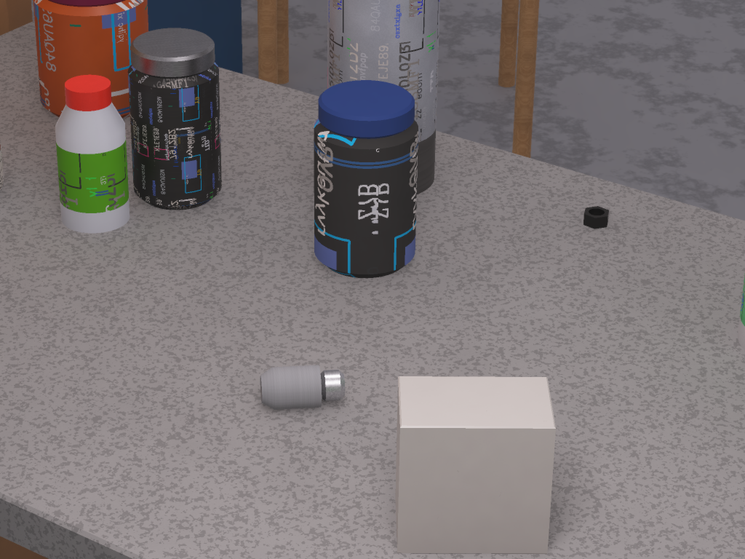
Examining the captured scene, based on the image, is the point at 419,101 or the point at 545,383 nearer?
the point at 545,383

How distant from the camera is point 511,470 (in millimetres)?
1015

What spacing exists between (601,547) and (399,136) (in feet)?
1.068

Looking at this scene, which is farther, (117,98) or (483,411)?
(117,98)

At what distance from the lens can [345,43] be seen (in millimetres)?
1349

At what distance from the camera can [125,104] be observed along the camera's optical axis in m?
1.497

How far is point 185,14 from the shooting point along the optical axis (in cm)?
320.7

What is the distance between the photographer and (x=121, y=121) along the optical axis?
4.367ft

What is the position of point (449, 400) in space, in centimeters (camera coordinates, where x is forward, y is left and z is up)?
(102.3, -3.9, -6.2)

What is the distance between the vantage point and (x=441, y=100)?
10.910 ft

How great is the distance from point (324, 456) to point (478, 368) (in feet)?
0.428

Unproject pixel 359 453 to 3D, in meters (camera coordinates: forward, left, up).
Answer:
(1.121, 0.007, -0.097)

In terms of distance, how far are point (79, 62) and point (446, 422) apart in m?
0.577

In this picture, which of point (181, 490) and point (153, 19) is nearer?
point (181, 490)

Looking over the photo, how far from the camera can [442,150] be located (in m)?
1.468

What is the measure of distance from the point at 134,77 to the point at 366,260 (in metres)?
0.204

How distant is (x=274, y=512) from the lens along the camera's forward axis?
107.0 cm

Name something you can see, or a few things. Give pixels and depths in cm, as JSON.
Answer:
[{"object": "bottle", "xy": [92, 158], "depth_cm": 132.0}, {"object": "plug", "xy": [300, 386], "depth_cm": 114.5}]
